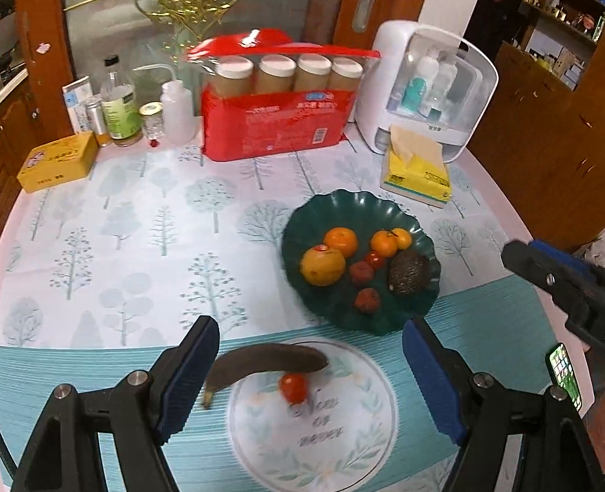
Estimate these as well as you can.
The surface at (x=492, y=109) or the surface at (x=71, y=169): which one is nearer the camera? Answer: The surface at (x=71, y=169).
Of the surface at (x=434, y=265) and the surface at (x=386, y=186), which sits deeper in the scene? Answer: The surface at (x=386, y=186).
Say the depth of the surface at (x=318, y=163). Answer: About 539 mm.
